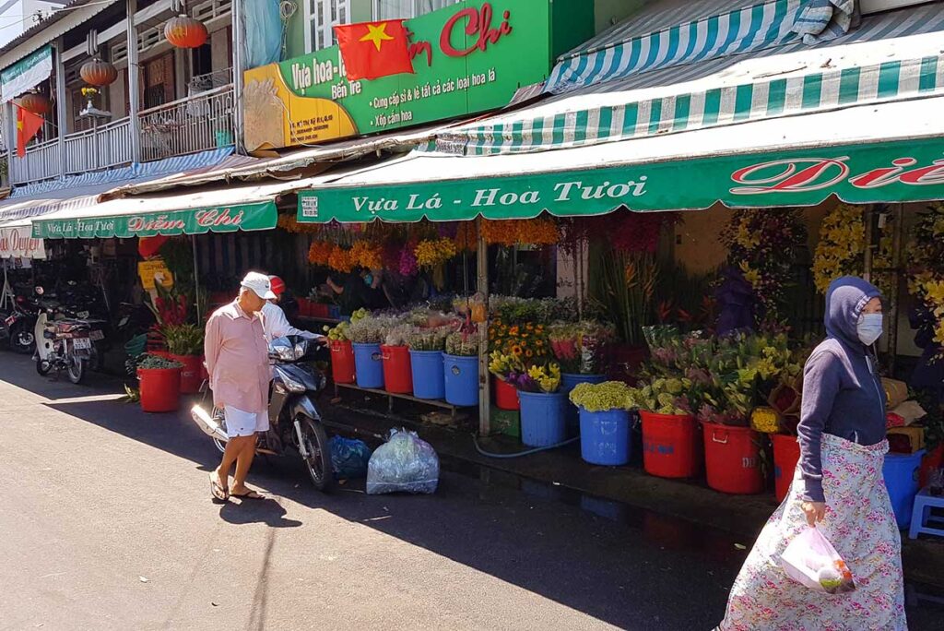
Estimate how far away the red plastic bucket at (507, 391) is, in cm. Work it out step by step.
Edge pixels: (502, 379), (502, 410)
True span: about 30.6 cm
Span in pixels = 410 - 379 = 31 px
Focal length: about 780 px
Distance from the camera = focal length * true span / span in pixels = 780 * 30.6 / 31 = 769.9 cm
